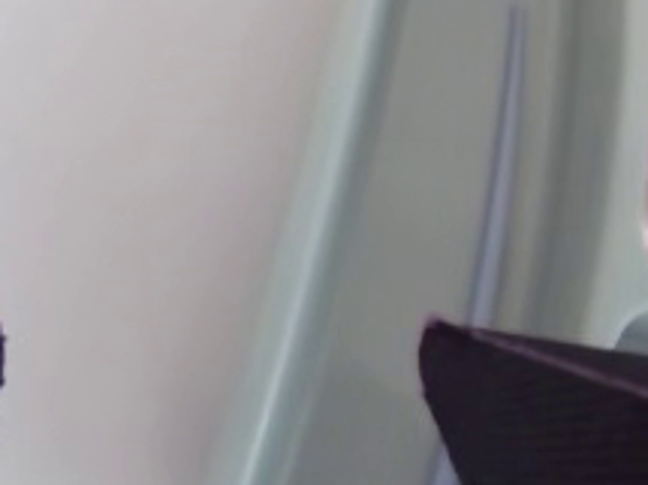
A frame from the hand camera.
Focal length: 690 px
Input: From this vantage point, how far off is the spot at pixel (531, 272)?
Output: 20.9 centimeters
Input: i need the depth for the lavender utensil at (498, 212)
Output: 21.6 centimeters
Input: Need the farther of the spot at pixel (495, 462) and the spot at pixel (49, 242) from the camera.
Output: the spot at pixel (49, 242)
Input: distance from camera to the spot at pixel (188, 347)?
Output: 20.7 centimeters
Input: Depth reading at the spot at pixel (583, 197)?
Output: 18.8 centimeters
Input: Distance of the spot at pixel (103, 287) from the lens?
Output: 21.0 centimeters
